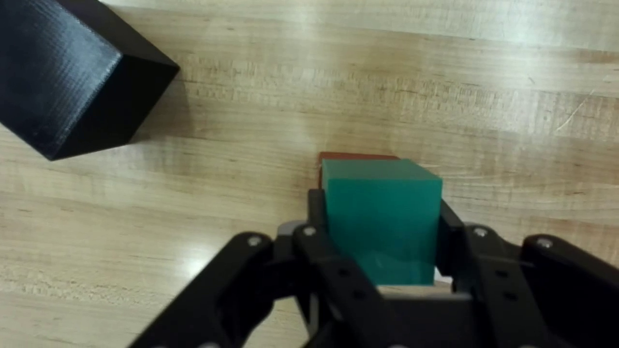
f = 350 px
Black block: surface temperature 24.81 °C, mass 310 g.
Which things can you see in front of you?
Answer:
I can see a green block at my gripper, part of something reddish-brown behind it, and a black block on a wooden surface.
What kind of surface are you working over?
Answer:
A light wooden surface
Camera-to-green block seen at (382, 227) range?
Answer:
14.2cm.
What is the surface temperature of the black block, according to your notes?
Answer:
The black block's surface temperature is 24.81 °C.
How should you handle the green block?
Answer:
Keep a firm, even grip on its sides and move it slowly so it doesn't slip or knock anything nearby.
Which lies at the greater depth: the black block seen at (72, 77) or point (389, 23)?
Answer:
Point (389, 23).
